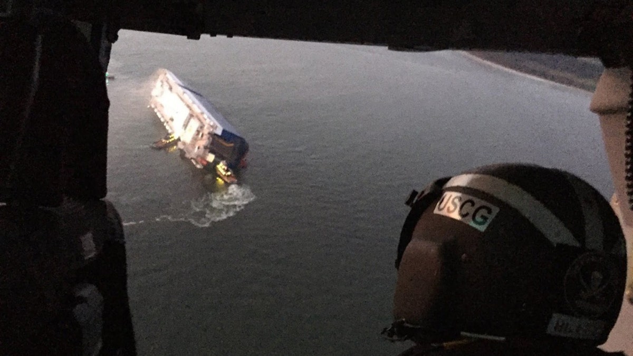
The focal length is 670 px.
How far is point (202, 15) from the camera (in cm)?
84.4
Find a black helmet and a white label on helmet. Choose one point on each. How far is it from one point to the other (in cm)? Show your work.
Black helmet: at (509, 259), depth ≈ 84.0 cm
White label on helmet: at (466, 210), depth ≈ 88.1 cm
Offset across the image ≈ 7.4 cm
Depth offset = 88.1 − 84.0 = 4.1 cm
Straight-line distance = √(offset across the image² + depth offset²) = √(7.4² + 4.1²) = 8.5 cm
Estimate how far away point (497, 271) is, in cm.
84.0
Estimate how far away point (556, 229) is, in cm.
84.3
